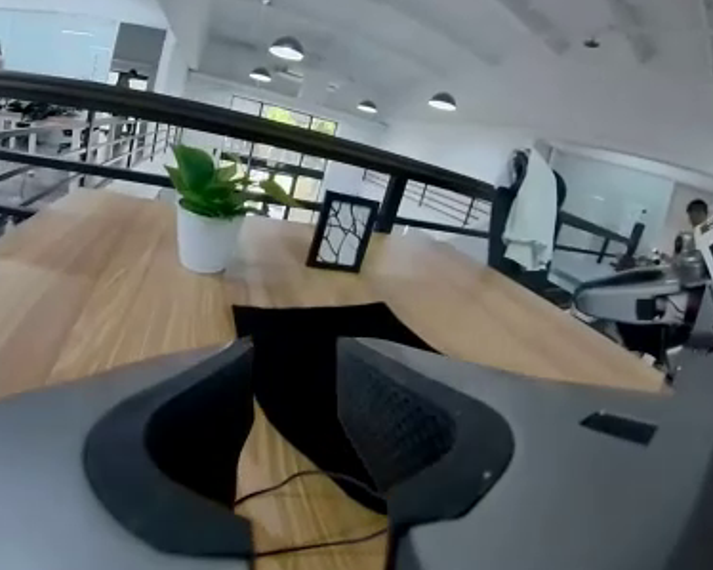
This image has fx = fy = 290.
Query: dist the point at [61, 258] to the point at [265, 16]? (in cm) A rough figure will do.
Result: 568 cm
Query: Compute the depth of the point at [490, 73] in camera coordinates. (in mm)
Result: 4415 mm
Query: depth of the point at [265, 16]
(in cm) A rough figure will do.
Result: 340 cm
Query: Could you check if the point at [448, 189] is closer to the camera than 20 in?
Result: no
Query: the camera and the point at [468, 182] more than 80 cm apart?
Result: yes
